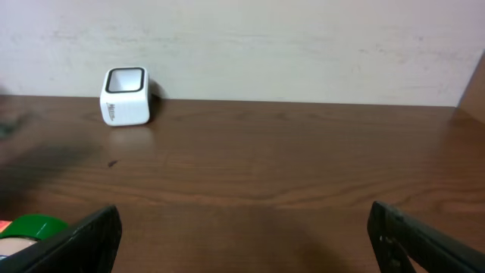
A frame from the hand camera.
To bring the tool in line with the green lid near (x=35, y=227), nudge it left.
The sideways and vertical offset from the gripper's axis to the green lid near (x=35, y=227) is 17.6cm left and 8.7cm down.
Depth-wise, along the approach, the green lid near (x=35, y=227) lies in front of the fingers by 8.4cm.
